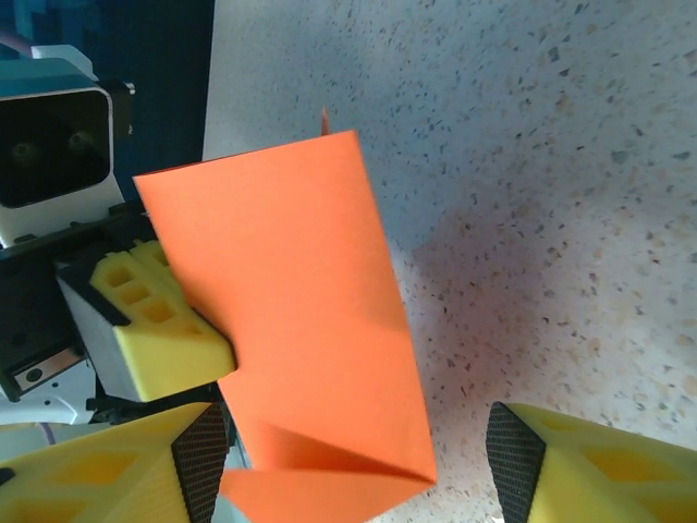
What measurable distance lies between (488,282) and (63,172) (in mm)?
166

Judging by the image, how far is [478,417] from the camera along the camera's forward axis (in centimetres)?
15.7

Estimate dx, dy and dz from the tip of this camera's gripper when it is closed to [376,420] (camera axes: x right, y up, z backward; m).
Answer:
(0.006, -0.010, -0.030)

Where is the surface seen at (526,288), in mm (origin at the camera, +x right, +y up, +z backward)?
(57, -7, -138)

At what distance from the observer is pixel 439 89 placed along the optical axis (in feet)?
0.58

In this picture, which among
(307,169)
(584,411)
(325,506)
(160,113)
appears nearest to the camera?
(307,169)

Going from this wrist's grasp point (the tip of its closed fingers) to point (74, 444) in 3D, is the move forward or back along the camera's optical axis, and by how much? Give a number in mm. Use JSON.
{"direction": "back", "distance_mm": 22}

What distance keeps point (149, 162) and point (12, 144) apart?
24.94 inches

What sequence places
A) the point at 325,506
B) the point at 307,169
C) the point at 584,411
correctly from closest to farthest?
1. the point at 307,169
2. the point at 584,411
3. the point at 325,506

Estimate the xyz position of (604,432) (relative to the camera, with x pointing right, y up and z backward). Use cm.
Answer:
(4.4, -2.9, -7.4)

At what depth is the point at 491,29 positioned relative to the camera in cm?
15.0

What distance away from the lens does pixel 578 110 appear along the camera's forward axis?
0.401ft

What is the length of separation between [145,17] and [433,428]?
715 millimetres

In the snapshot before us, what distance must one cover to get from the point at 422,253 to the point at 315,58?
178 mm

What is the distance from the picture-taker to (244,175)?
11.3cm

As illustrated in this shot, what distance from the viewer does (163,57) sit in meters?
0.66

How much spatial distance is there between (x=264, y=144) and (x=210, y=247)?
285 millimetres

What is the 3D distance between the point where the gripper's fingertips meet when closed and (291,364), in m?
0.04

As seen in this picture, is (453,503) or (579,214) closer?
(579,214)

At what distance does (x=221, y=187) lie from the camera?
0.391ft

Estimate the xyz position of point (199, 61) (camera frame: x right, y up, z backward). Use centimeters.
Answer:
(-24.2, 32.9, -68.2)

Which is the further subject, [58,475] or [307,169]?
[307,169]

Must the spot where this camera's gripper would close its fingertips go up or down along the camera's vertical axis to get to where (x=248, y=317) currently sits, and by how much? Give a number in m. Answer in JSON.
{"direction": "up", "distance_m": 0.018}

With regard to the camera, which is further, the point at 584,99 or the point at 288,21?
the point at 288,21

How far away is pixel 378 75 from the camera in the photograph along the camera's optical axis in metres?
0.22

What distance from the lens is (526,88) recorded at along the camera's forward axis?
0.453 feet

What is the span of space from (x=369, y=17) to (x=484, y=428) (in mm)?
207
